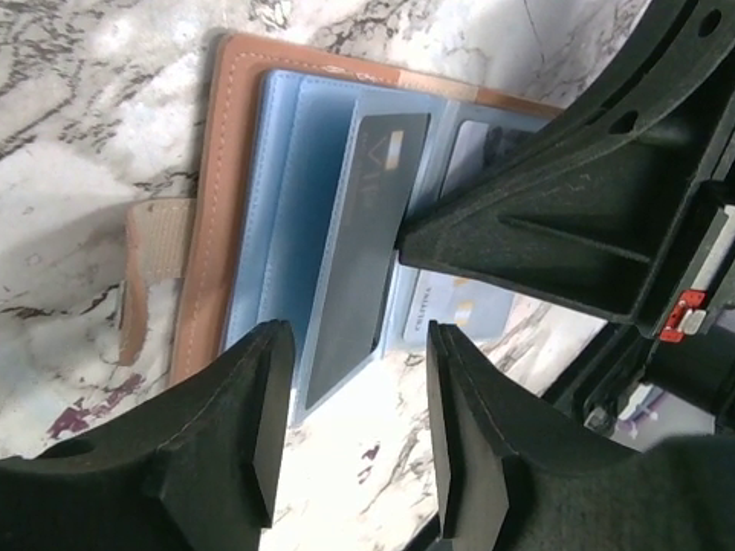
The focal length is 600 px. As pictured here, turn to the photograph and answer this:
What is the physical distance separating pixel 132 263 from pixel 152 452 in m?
0.089

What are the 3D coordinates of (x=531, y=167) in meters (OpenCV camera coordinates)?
(0.050, -0.033, 0.182)

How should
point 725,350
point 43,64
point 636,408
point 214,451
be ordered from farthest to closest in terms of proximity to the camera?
point 636,408 → point 725,350 → point 43,64 → point 214,451

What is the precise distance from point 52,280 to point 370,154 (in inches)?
3.38

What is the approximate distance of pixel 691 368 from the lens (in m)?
0.416

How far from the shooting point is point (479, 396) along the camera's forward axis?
3.70 inches

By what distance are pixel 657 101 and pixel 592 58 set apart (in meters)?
0.102

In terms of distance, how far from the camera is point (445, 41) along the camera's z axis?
7.45 inches

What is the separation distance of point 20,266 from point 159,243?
3.1 cm

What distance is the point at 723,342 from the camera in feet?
1.348

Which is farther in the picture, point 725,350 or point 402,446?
point 725,350

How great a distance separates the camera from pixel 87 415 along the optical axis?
0.158 metres

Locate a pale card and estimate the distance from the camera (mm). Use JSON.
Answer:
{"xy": [471, 307], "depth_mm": 241}

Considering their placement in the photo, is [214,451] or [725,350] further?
[725,350]

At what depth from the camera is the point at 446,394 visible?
0.105 m

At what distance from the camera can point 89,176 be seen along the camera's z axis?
0.133 metres

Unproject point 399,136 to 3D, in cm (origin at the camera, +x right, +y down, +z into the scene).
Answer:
(1.0, -4.1, 17.7)

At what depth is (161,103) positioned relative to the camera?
0.137 m
